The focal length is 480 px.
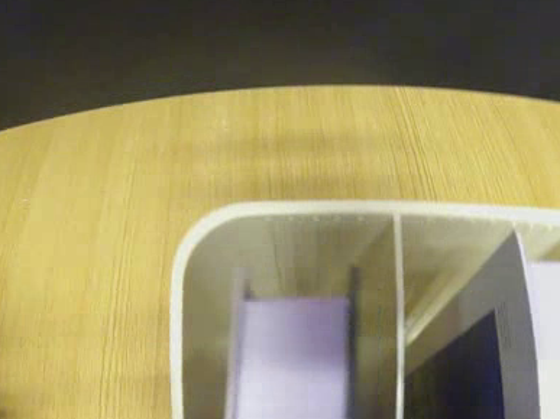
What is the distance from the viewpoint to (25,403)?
32.4 centimetres

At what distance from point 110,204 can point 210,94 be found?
0.17m

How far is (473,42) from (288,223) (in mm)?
354

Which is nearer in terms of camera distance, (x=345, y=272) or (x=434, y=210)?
(x=434, y=210)

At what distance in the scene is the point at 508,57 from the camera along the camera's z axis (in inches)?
16.72

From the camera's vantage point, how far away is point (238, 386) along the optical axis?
13.1 cm

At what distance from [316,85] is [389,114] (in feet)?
0.27

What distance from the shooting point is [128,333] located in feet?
1.15

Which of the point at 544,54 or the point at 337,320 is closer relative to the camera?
the point at 337,320

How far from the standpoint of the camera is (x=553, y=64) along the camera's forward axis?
1.380ft

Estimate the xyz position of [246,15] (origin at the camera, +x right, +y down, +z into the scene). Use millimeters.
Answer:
(-25, -201, 393)

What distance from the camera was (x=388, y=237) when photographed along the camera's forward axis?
0.19 metres

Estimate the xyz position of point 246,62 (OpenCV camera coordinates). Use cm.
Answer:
(-2.9, -16.8, 45.5)

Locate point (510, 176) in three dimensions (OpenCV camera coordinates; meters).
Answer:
(0.207, -0.049, 0.409)

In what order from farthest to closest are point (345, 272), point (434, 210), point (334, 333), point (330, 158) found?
point (330, 158) → point (345, 272) → point (434, 210) → point (334, 333)

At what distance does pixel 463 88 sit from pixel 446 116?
0.06 metres

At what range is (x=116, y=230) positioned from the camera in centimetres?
40.5

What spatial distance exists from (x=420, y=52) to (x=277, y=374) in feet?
1.34

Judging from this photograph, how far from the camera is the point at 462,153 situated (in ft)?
1.39

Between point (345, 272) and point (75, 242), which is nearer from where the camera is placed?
point (345, 272)

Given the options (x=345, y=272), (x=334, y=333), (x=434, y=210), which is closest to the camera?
(x=334, y=333)

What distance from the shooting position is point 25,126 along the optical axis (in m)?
0.50

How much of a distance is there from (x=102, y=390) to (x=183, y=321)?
20.8 cm
